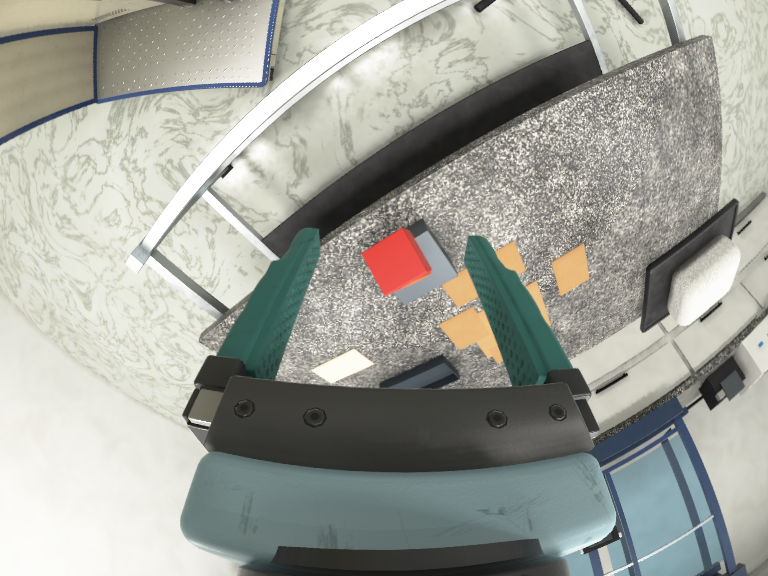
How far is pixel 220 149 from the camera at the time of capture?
49.4 centimetres

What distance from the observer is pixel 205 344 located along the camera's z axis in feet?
2.459

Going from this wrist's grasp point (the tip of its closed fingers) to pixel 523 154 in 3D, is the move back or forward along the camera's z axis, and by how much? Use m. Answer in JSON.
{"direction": "forward", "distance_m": 0.326}

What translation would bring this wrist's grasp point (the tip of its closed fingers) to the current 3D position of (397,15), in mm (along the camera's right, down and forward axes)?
(17, -432, 206)

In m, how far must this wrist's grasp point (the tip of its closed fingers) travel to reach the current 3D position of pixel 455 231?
0.458

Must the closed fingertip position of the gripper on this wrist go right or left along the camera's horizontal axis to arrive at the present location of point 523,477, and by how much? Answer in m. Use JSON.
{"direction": "right", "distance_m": 0.020}

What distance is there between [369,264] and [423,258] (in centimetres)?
6.5

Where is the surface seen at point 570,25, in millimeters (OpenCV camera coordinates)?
(780, -1097, 779)

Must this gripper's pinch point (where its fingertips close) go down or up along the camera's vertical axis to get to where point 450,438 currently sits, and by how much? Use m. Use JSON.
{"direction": "down", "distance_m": 0.052}

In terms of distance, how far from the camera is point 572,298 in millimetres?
762

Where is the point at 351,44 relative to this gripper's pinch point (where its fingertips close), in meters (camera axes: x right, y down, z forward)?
(-0.060, -0.386, 0.236)

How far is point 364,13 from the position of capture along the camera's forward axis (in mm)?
784

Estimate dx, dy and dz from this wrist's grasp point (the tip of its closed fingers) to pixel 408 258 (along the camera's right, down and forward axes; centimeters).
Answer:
(2.3, -1.0, 18.6)

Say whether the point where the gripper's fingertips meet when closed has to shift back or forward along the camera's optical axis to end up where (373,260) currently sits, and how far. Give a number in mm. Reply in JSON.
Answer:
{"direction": "forward", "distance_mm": 199}

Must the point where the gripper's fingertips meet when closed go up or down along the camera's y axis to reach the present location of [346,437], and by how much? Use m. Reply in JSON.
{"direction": "down", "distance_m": 0.052}

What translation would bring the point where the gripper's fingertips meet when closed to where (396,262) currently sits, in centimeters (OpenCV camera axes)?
(0.9, -0.6, 19.0)

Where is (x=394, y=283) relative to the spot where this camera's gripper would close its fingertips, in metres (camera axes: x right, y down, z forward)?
(0.007, 0.018, 0.194)

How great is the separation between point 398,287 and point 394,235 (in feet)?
0.200

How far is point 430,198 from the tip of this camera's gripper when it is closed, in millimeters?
410

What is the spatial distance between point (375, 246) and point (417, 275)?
0.199 ft
